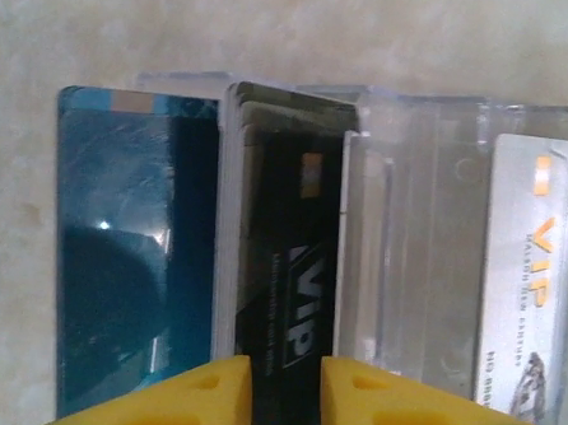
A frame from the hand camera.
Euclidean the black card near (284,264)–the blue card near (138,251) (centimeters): 3.1
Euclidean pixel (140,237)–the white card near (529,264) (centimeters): 10.0
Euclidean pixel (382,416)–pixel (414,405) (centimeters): 0.5
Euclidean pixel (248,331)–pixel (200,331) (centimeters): 1.3
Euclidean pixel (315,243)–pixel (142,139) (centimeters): 4.5
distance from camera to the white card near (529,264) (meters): 0.134
